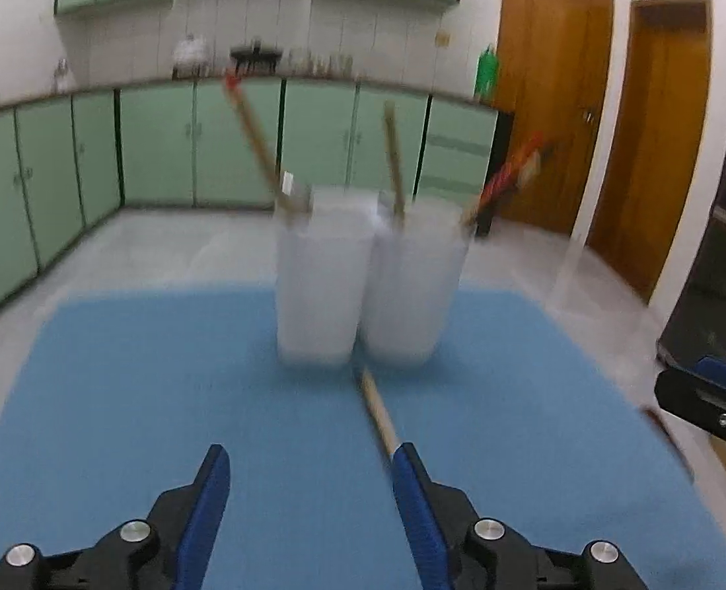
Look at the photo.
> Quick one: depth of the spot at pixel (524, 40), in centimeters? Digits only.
209.8
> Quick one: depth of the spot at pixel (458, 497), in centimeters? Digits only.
8.7
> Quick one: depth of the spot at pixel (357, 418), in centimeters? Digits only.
27.8
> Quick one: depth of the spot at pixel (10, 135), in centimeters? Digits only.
95.7
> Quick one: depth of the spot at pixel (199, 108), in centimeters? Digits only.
181.1
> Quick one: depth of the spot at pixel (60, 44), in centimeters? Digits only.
159.4
